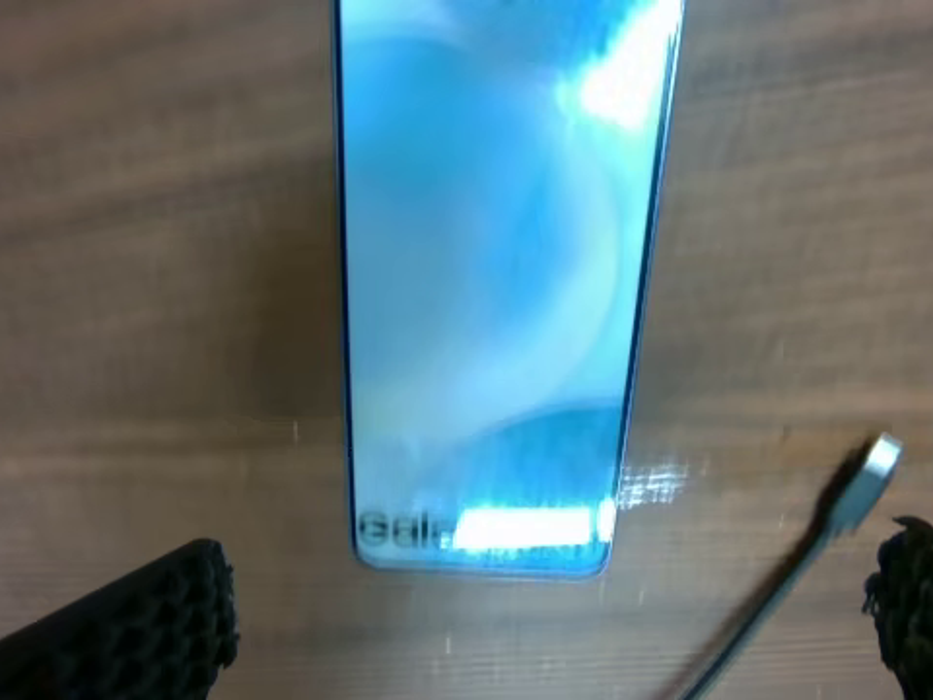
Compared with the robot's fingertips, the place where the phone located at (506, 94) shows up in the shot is higher.
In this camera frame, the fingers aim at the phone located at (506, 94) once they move up.
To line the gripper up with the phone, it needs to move 0.6 cm to the left.
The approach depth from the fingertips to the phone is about 8.0 cm.
